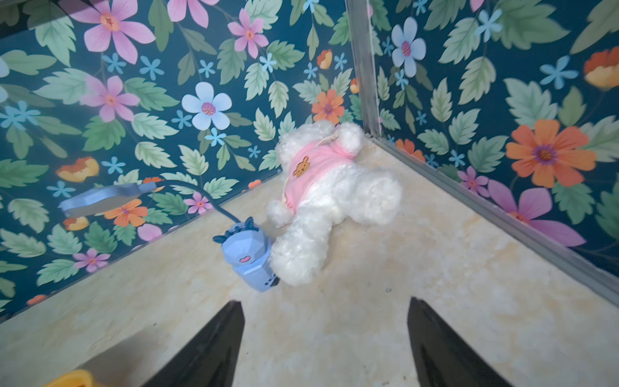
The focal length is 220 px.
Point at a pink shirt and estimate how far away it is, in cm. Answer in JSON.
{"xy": [314, 160], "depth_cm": 35.2}
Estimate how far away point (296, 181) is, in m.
0.354
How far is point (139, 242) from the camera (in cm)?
50.5
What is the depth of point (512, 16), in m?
0.244
